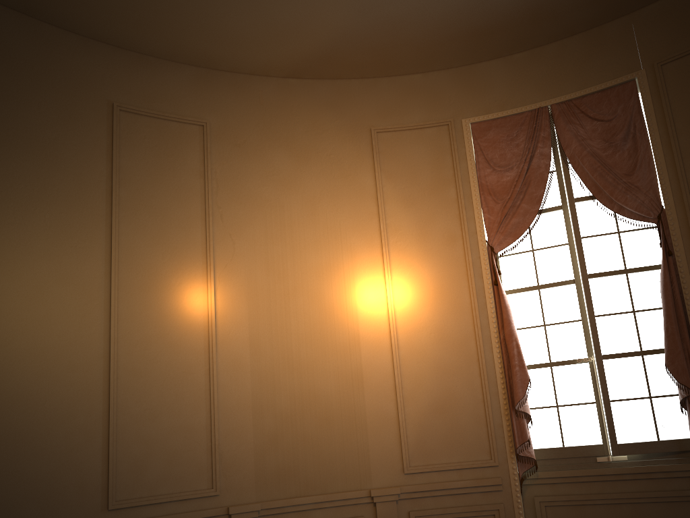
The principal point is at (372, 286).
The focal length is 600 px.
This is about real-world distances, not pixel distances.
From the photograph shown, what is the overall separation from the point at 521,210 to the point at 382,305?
133 centimetres

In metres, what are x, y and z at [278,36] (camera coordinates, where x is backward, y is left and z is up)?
(-4.54, 0.71, 1.90)

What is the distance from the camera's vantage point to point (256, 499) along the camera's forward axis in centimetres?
417

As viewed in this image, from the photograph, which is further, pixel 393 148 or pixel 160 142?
pixel 393 148

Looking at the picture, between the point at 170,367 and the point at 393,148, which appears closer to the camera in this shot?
the point at 170,367

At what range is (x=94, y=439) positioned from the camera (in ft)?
12.4

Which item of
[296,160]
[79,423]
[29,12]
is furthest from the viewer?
[296,160]

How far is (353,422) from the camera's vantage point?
4478mm

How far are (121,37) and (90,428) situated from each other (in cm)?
280

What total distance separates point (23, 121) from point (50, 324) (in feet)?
4.46

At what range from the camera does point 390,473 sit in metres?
4.42

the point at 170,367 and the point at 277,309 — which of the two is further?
the point at 277,309

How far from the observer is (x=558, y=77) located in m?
4.85

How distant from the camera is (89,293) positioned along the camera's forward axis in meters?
3.95

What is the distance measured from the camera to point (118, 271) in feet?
13.5

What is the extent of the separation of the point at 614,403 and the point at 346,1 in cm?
347

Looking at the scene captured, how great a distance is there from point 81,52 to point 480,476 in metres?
4.23

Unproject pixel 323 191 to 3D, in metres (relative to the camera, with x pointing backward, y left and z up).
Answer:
(-4.89, 0.41, 0.78)

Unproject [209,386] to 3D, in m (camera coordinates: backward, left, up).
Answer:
(-4.24, 1.16, -0.71)

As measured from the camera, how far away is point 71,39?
4273 millimetres

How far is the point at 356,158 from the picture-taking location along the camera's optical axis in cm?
500

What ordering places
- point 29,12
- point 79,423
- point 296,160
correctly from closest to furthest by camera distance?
point 79,423, point 29,12, point 296,160

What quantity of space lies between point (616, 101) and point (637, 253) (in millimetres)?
1186
